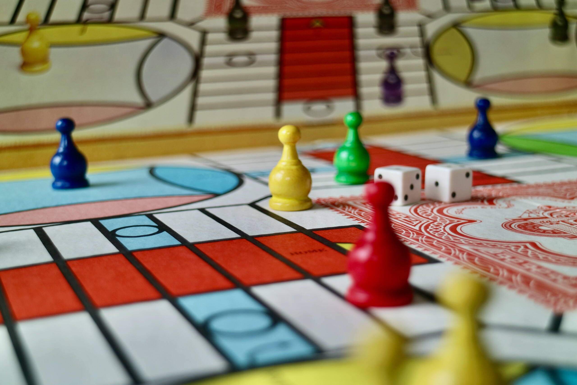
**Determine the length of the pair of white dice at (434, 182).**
3.0 cm.

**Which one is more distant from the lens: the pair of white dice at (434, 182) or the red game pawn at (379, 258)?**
The pair of white dice.

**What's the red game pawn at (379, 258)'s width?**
1.3 cm.

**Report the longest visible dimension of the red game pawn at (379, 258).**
2.7 cm.

